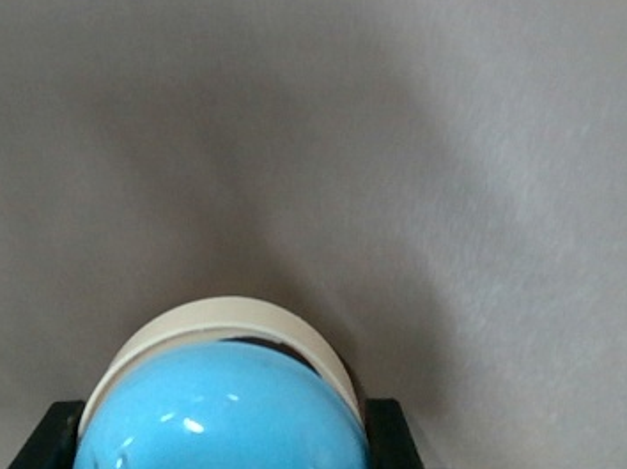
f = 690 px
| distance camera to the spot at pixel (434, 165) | 15.4 centimetres |
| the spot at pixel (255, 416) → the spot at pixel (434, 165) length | 6.9 centimetres |
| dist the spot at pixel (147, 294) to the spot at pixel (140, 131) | 3.8 centimetres |
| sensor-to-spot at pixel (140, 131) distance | 15.2 centimetres |
